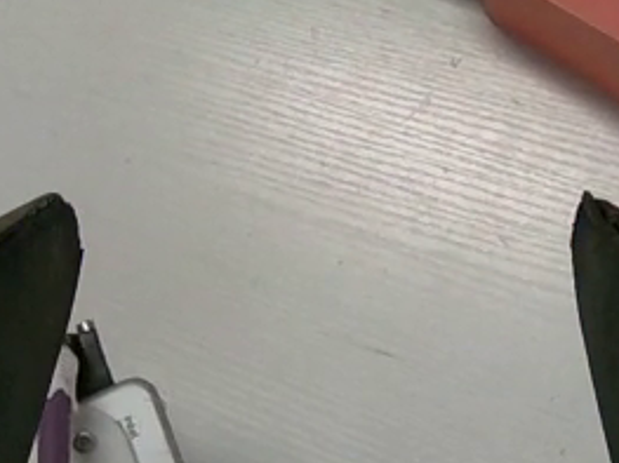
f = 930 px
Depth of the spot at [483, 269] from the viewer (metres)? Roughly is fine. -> The spot at [483, 269] sits about 0.39 metres away.
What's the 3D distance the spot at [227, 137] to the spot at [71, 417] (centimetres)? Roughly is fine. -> Estimated: 20 centimetres.
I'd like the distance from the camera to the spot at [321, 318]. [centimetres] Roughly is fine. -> Close to 39 centimetres.
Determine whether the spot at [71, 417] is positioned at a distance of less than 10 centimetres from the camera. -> no
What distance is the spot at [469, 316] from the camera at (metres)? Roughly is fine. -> I'd estimate 0.38 metres.
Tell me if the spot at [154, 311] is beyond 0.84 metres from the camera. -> no
